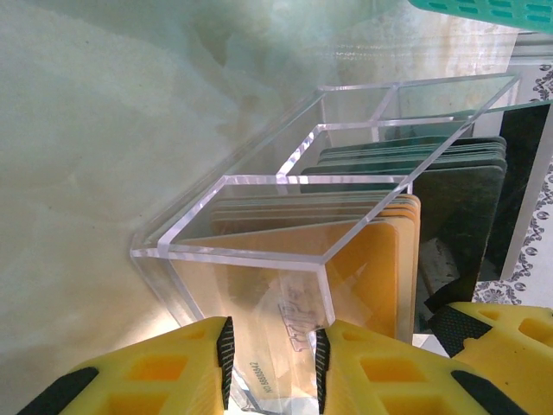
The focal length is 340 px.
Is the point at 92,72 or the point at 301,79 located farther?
the point at 301,79

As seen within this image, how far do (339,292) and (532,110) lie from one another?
0.082 m

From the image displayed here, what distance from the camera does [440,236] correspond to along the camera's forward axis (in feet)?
0.345

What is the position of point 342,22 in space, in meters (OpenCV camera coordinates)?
(0.029, -0.076, 0.137)

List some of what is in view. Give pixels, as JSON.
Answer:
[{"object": "clear box", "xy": [259, 216]}]

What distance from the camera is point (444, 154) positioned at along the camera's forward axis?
99 mm

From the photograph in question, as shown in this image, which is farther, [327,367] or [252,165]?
[252,165]

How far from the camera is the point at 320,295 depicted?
0.079 m

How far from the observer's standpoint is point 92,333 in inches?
3.32

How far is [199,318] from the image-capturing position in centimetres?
10.4

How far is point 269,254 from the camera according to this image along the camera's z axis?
0.078 metres

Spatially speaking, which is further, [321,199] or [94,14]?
[321,199]

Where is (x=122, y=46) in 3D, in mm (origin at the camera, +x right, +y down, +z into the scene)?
(-32, -36, 73)

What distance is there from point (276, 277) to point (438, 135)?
0.221ft

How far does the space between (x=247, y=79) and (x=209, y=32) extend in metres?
0.019

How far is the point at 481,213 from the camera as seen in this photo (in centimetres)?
9.7

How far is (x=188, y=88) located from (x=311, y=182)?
4.2cm

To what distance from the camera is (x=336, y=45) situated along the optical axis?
137 mm
